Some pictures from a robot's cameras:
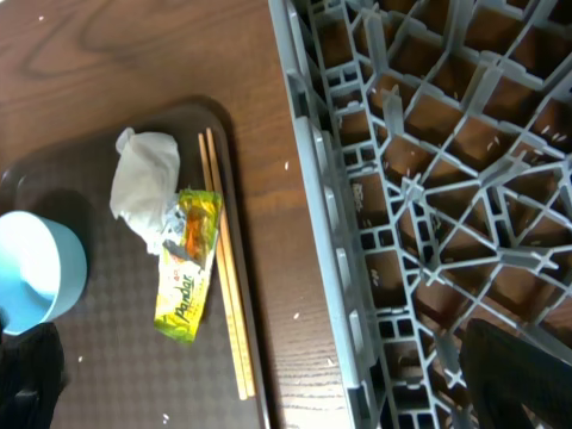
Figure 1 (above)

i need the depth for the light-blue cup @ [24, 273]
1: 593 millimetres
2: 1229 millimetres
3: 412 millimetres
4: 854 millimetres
3
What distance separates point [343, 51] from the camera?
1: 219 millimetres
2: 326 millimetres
2
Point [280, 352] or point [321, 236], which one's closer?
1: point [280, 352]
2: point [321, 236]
2
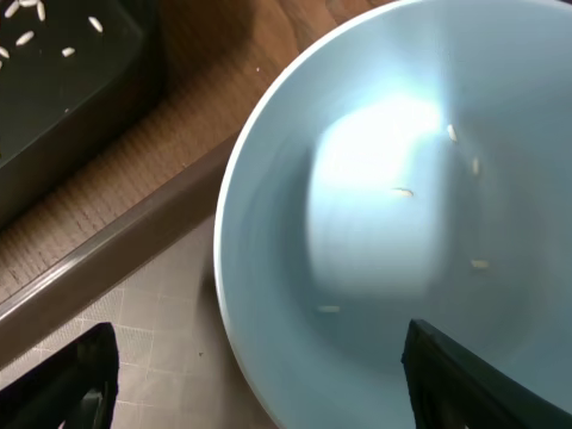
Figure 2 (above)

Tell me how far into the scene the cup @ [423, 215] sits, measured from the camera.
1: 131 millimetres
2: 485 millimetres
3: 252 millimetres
1
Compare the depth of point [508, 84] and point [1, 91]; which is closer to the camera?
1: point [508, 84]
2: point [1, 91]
1
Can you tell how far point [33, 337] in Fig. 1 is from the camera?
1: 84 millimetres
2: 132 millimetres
1
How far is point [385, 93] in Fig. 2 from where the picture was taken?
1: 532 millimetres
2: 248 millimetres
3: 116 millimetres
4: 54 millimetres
3
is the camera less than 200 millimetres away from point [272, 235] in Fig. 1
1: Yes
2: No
2
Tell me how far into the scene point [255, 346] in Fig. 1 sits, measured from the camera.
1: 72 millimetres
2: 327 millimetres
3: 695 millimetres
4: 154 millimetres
2
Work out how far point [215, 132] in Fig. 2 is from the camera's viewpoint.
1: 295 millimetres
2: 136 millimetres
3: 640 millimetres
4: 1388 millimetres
2
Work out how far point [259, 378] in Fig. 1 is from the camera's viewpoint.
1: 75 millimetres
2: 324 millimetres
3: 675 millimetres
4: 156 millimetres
2
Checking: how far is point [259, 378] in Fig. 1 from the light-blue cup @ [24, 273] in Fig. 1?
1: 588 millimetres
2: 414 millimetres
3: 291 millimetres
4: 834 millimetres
3
